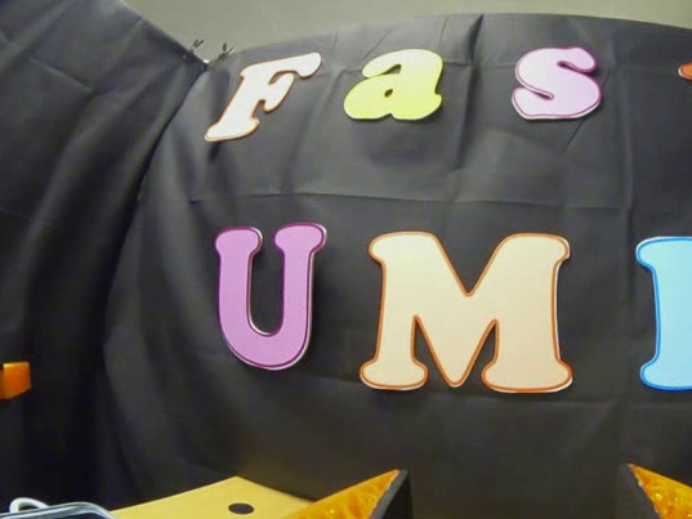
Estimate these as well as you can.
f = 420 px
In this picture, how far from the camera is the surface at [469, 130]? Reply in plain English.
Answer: Depth: 77.0 centimetres.
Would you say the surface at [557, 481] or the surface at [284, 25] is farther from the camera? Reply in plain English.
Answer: The surface at [284, 25] sits farther back.
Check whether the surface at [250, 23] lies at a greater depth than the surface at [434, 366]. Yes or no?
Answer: yes
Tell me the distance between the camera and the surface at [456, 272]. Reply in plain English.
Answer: 68.2 centimetres from the camera.
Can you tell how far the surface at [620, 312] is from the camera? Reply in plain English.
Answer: The surface at [620, 312] sits about 55.4 centimetres away.
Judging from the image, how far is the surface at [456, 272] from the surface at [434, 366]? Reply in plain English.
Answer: Estimated: 18.5 centimetres.
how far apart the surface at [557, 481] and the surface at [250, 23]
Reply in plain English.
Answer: It comes to 315.9 centimetres.
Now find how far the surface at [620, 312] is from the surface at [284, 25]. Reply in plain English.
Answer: It's about 284.0 centimetres.
